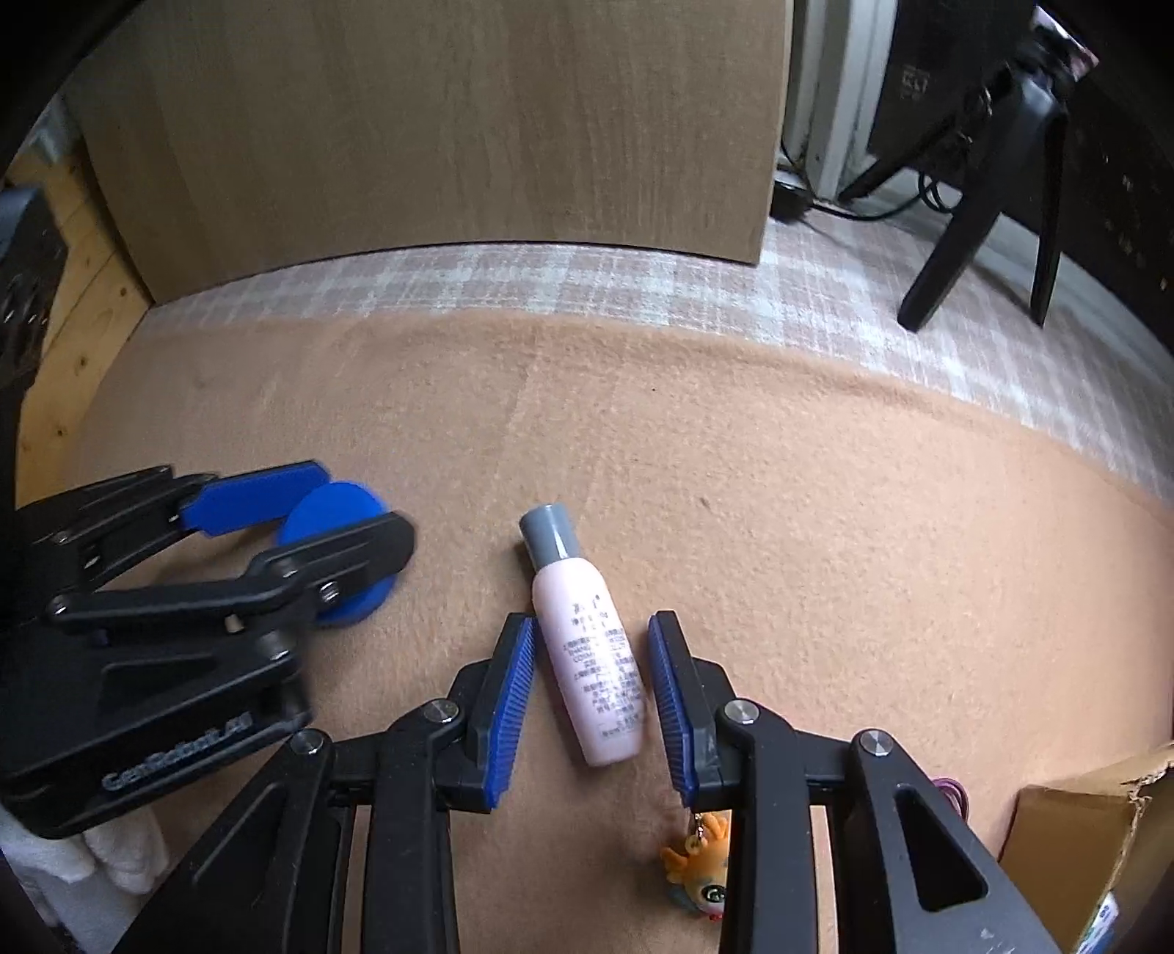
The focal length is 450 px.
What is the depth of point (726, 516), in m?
0.135
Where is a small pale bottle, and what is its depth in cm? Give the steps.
Location: (588, 647)
Edge pixels: (546, 645), (620, 620)
Size in the image = √((620 - 546)² + (645 - 620)²) = 78 px
Actual size ≈ 2.0 cm
Distance from the camera = focal length × actual size / size in the image = 450 × 2.0 / 78 = 11.5 cm
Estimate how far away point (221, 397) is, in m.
0.186
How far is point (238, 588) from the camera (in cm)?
7.2
